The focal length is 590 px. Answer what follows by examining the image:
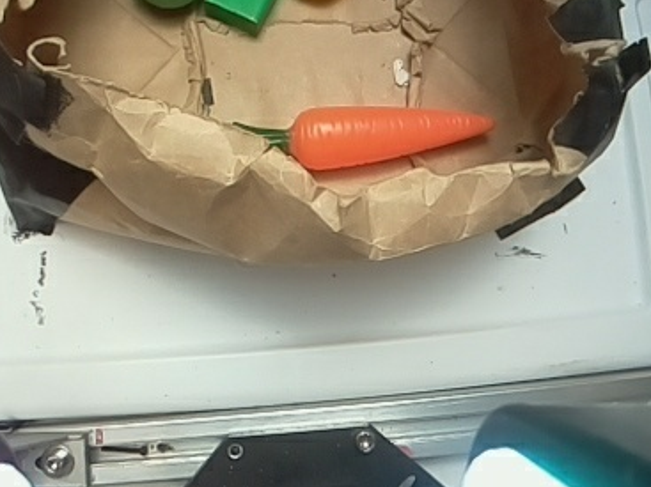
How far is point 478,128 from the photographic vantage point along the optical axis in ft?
0.965

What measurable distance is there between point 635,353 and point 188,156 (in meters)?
0.257

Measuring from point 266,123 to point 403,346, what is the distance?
0.131m

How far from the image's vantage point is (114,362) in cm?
27.9

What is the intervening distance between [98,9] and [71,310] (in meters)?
0.157

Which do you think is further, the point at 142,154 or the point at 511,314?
the point at 511,314

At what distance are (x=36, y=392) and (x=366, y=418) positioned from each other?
166 millimetres

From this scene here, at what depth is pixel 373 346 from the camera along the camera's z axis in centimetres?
29.7

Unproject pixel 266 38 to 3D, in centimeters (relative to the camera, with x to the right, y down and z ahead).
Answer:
(-2.9, -10.5, 29.9)

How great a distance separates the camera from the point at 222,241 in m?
0.193

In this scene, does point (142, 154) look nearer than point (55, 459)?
Yes

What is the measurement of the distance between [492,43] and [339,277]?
13.9cm

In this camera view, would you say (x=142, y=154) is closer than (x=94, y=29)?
Yes

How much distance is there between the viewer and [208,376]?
0.285 meters

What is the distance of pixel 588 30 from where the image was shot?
207 mm

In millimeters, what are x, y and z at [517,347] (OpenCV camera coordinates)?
(96, 52, 306)

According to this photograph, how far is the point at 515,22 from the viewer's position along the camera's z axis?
0.300 metres

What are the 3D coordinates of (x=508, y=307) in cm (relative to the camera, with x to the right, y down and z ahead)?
(9.1, 3.2, 30.8)

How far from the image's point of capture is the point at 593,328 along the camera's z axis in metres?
0.312

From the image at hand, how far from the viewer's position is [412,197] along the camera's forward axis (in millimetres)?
184

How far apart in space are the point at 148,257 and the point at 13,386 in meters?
0.096
